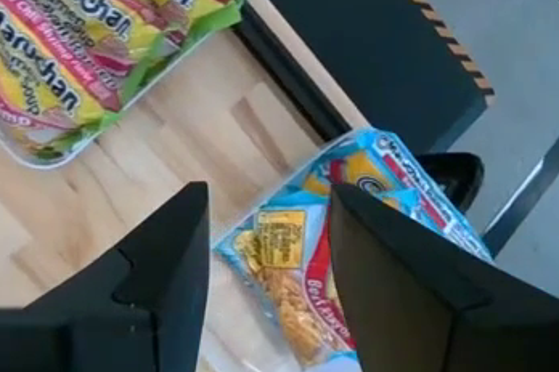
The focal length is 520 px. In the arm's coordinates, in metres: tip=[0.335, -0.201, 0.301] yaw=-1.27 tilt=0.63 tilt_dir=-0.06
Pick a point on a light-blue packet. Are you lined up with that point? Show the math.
Light-blue packet: pixel (286, 281)
Where the gripper would land if lowered straight down: (139, 226)
Offset right in the picture ≈ 0.095 m
Offset up in the picture ≈ -0.038 m
Picture right, in the arm's axes = (cos(yaw), sin(yaw)) = (cos(-1.27), sin(-1.27)) = (0.296, -0.955)
Picture up, in the arm's axes = (-sin(yaw), cos(yaw)) = (0.955, 0.296)
Move = offset right · picture right + offset up · picture up = 0.095 · (0.296, -0.955) + (-0.038) · (0.955, 0.296) = (-0.008, -0.102) m
Target = tip + move = (0.335, -0.201) + (-0.008, -0.102) = (0.327, -0.303) m
Distance to move = √((-0.008)² + (-0.102)²) = 0.102 m
Lined up (within 0.02 m)? 0.102 ≥ 0.02, so no
